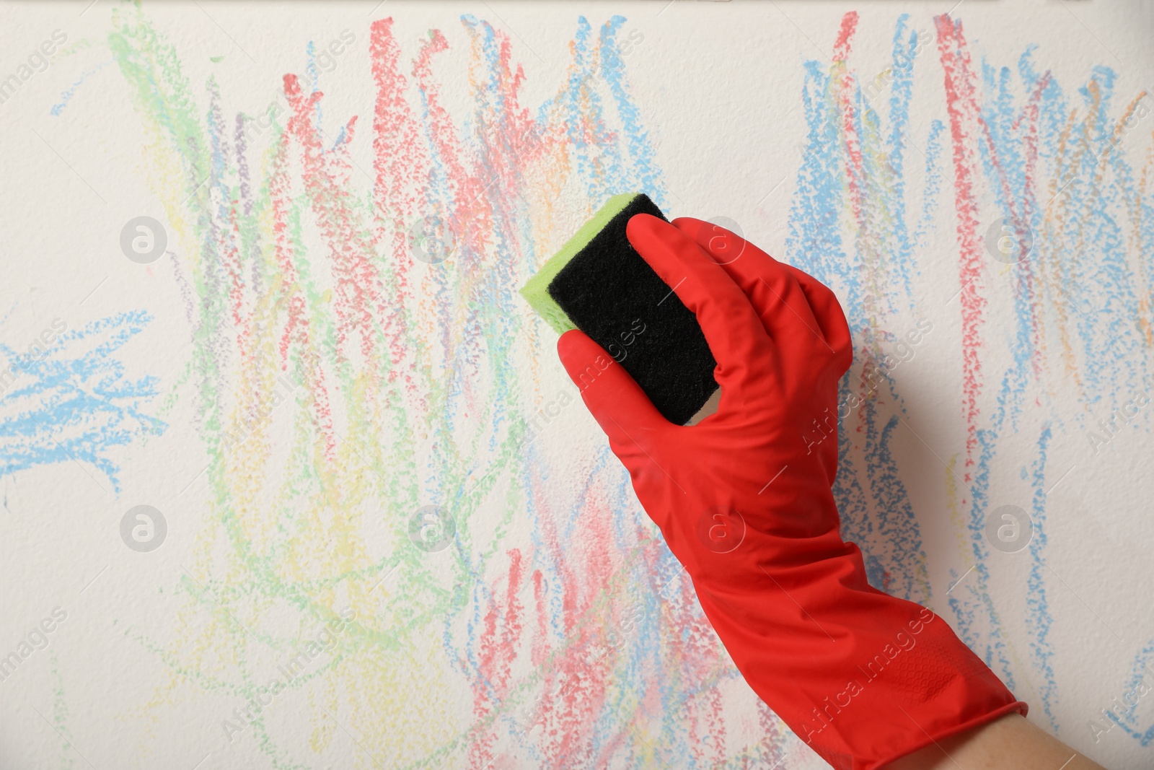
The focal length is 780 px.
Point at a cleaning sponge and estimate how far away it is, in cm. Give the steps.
Position in the image: (627, 311)
Endpoints: (574, 237), (701, 408)
Apparent size = sqrt((701 - 574)^2 + (408 - 237)^2) = 213 px
Real size ≈ 9.0 cm
Distance from the camera = focal length * real size / apparent size = 780 * 9.0 / 213 = 33.0 cm
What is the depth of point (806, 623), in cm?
30.5
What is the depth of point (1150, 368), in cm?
38.6
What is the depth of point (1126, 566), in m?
0.38
